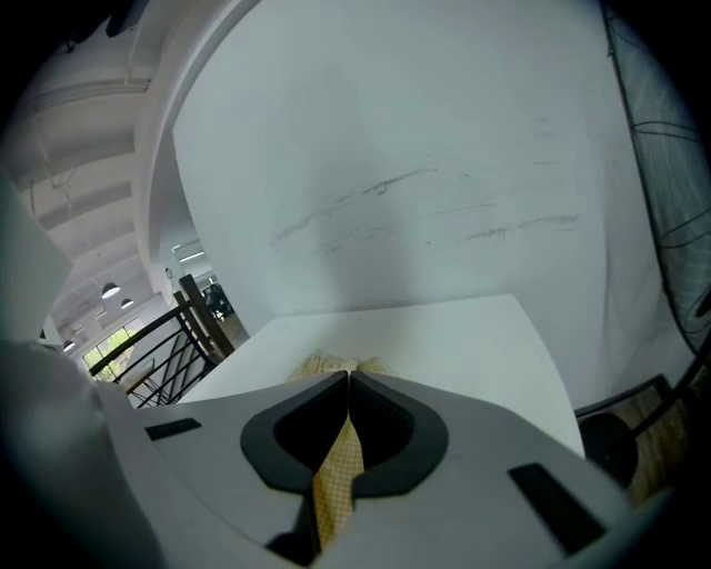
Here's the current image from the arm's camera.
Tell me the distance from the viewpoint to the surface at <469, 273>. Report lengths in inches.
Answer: Approximately 12.7 in.
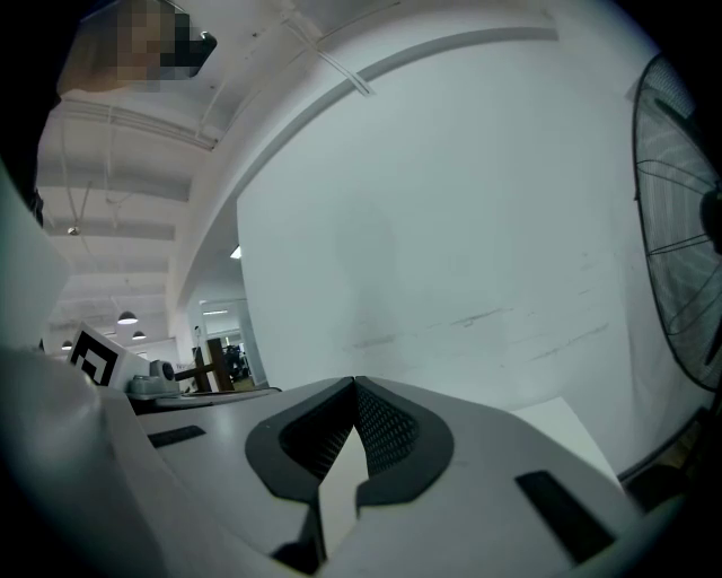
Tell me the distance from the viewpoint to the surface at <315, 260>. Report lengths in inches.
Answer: Approximately 24.8 in.
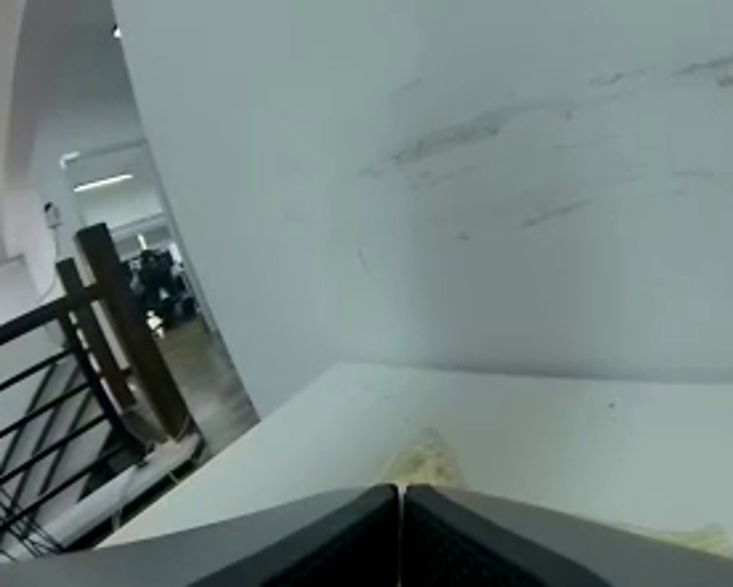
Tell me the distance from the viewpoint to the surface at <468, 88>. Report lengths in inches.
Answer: Approximately 14.6 in.
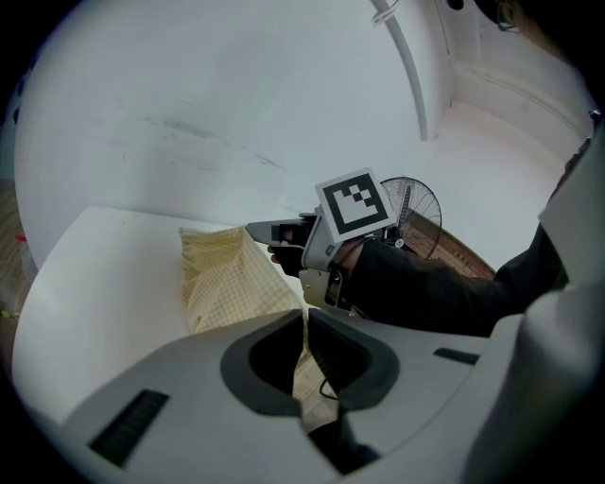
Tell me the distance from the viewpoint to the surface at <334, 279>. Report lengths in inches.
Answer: Approximately 6.7 in.
